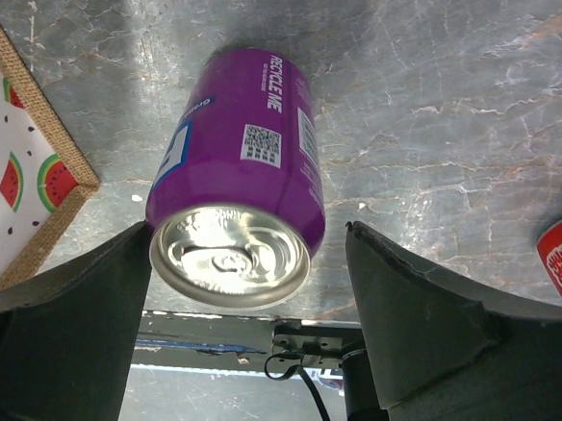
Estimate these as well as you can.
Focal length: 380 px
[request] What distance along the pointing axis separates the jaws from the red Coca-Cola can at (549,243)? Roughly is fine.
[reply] about 5cm
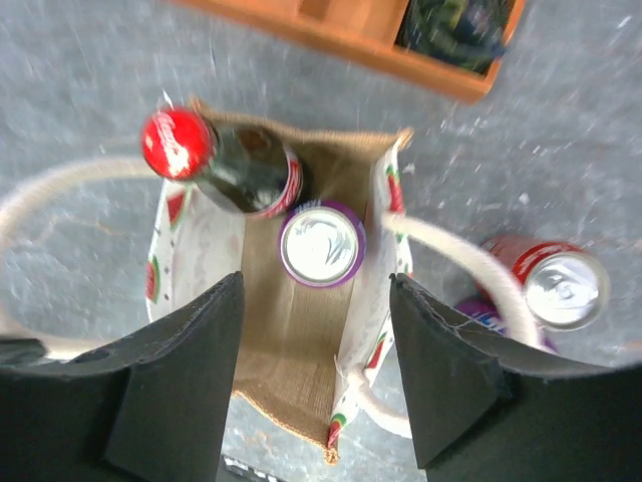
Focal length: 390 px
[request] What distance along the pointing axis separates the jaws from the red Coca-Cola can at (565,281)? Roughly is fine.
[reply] about 6cm
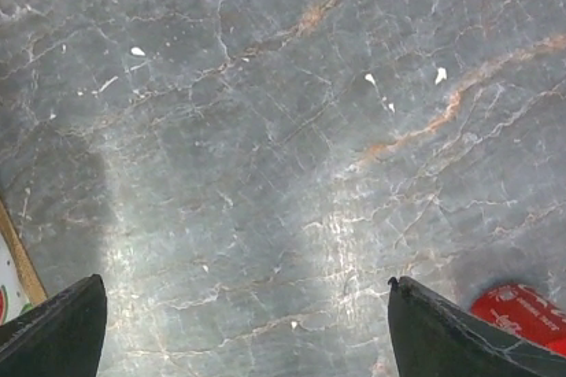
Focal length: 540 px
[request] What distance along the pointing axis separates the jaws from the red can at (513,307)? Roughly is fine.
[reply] about 10cm
